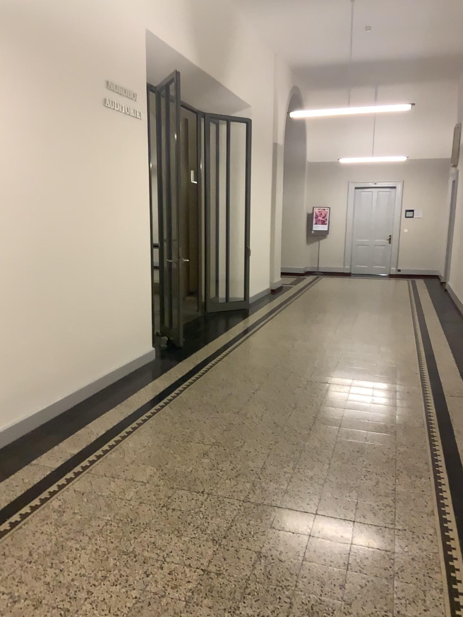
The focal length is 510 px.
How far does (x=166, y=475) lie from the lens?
3143 millimetres

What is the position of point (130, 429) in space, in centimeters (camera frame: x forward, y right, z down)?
(380, -74, 94)

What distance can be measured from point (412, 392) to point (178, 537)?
2.77 meters

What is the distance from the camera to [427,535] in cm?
257

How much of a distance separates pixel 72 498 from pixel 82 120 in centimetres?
286

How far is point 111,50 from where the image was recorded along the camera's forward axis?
4.41m

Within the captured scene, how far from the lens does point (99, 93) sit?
4301 millimetres

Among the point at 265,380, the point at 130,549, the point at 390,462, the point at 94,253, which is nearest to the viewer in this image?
the point at 130,549

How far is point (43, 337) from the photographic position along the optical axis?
3852mm

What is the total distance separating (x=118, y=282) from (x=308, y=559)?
3148 mm

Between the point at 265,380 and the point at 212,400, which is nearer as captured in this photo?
the point at 212,400

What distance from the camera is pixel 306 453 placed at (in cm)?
344

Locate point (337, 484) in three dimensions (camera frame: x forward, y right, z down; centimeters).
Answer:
(303, 63, 108)

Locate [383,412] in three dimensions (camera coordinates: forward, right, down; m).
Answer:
(4.12, 1.23, 0.89)

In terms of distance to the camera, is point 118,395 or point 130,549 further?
point 118,395

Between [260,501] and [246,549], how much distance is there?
1.42ft

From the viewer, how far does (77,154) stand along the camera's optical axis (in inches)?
161

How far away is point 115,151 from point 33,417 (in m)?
2.37

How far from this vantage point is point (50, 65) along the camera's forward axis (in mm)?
3729

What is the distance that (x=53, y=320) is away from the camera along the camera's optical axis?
3.95 m

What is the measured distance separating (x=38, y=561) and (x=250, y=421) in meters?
1.95

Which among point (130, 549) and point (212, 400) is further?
point (212, 400)

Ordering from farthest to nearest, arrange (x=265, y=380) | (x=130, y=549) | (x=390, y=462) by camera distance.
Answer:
(x=265, y=380)
(x=390, y=462)
(x=130, y=549)
